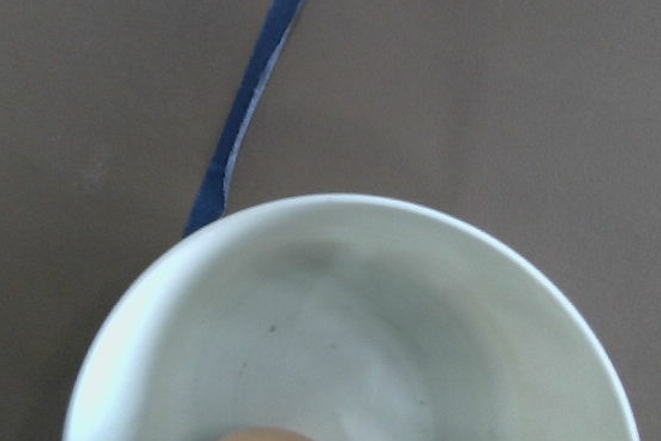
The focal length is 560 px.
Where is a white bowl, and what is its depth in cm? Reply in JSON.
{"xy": [349, 293], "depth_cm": 16.1}
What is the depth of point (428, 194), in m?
0.168
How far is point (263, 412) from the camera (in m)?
0.163
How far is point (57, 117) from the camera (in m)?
0.182
